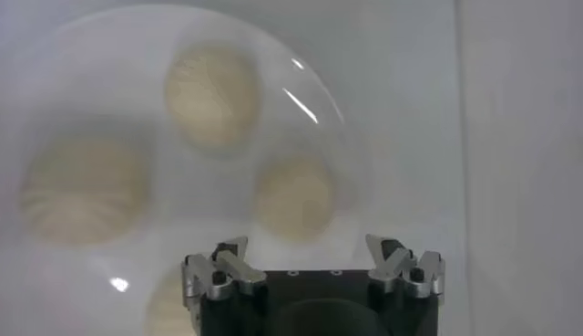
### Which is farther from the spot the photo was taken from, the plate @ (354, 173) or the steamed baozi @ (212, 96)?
The plate sits farther back.

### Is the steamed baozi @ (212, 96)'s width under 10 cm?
yep

